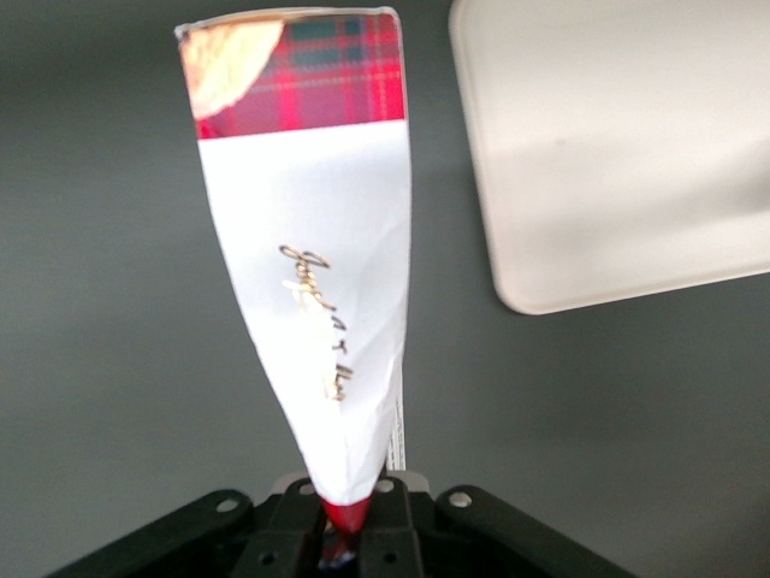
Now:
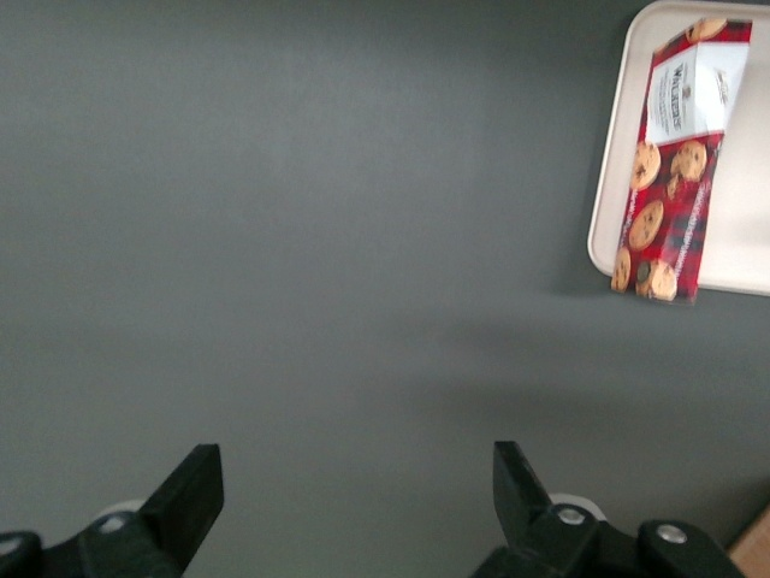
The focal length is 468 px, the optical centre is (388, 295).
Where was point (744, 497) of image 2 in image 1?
out of view
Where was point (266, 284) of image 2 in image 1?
[165, 436]
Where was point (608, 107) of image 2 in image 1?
[464, 118]
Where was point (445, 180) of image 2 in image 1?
hidden
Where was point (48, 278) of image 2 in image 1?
out of view
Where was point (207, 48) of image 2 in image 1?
out of view
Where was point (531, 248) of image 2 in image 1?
[435, 310]
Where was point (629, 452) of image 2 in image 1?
[634, 495]
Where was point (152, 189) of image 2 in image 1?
[6, 376]
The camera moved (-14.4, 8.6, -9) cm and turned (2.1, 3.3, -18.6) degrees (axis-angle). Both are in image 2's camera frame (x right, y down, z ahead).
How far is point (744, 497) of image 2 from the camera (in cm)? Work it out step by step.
Match in image 1: out of view, so can't triangulate
Estimated depth ≈ 52.8 cm
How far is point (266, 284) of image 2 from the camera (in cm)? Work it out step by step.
Match in image 1: (165, 436)
Lens distortion: small
Corrected for the turn = (165, 436) rotated by (-2.1, -3.3, 18.6) degrees = (91, 373)
Parallax in x = 91 − 266 = -175 px
Pixels from centre = 91 − 388 = -297 px
Depth = (focal length × move right − pixels from centre × move ahead) / parallax = (468 × (-14.4) − (-297) × (-9)) / (-175) = (-6739.2 − 2673) / (-175) = -9412.2 / (-175) = 53.8 cm
